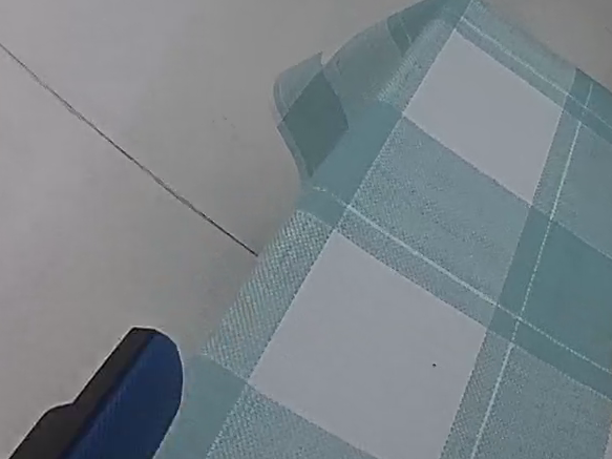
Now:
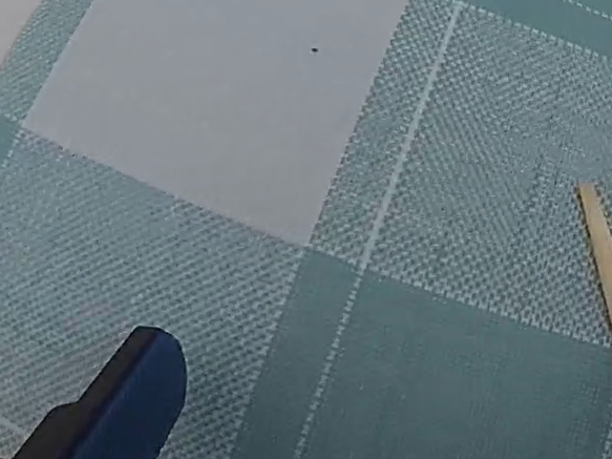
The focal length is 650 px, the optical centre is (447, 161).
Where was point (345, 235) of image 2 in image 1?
out of view
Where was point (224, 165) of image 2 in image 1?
[384, 432]
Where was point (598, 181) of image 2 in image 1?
[574, 456]
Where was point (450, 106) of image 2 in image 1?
[504, 409]
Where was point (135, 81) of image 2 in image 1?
[327, 368]
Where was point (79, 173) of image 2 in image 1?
[292, 424]
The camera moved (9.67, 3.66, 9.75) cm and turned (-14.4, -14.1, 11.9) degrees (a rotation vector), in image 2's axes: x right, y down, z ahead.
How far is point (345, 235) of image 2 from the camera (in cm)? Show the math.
Same point in image 1: out of view, so can't triangulate
Estimated depth ≈ 13.5 cm
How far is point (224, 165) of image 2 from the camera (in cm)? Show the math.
Same point in image 1: (384, 432)
Lens distortion: too large to triangulate
Estimated depth ≈ 13.6 cm
